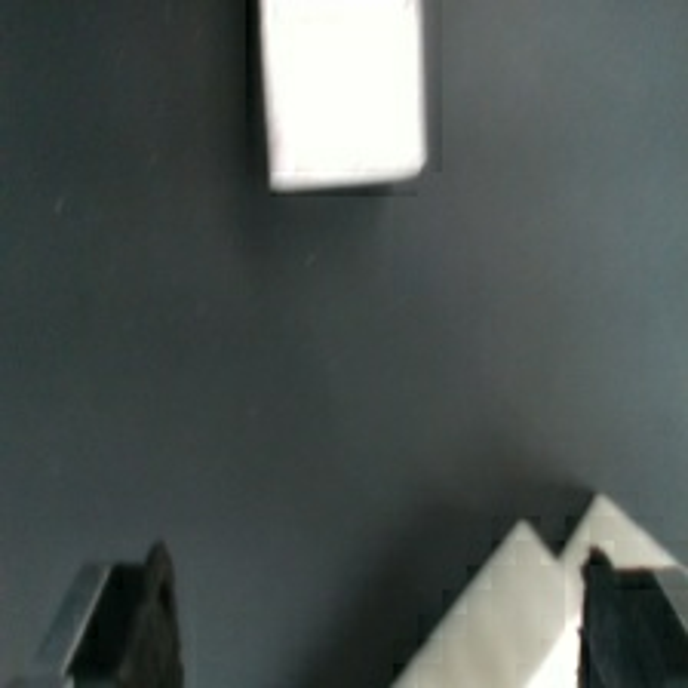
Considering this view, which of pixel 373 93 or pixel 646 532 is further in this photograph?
pixel 646 532

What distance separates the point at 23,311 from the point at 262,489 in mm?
65

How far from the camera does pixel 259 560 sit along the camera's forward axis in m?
0.13

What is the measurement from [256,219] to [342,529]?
0.172 ft

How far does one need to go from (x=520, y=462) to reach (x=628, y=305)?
39 millimetres

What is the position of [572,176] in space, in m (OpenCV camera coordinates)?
(0.061, -0.025, 0.132)

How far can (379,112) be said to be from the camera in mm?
98

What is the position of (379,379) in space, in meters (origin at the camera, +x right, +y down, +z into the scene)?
(0.008, 0.006, 0.131)

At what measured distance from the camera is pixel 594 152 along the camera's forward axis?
13.2 centimetres

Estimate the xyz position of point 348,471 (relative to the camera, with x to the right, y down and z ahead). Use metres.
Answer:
(0.000, 0.020, 0.132)

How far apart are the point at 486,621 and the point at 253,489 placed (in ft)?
0.21

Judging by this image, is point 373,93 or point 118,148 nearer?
point 373,93

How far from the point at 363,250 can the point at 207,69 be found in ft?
0.15

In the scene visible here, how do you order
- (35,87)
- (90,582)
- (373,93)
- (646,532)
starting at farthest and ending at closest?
(646,532)
(35,87)
(373,93)
(90,582)

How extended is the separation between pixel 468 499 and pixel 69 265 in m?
0.11

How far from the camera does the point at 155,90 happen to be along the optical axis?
4.77 inches

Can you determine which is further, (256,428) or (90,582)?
(256,428)

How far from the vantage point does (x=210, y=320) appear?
126 millimetres

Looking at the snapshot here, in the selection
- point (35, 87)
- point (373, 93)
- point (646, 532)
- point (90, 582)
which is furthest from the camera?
point (646, 532)

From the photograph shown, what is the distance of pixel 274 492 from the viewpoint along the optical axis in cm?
13.1

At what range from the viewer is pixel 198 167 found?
0.12 meters

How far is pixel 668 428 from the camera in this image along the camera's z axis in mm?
139

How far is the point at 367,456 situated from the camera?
13.2cm
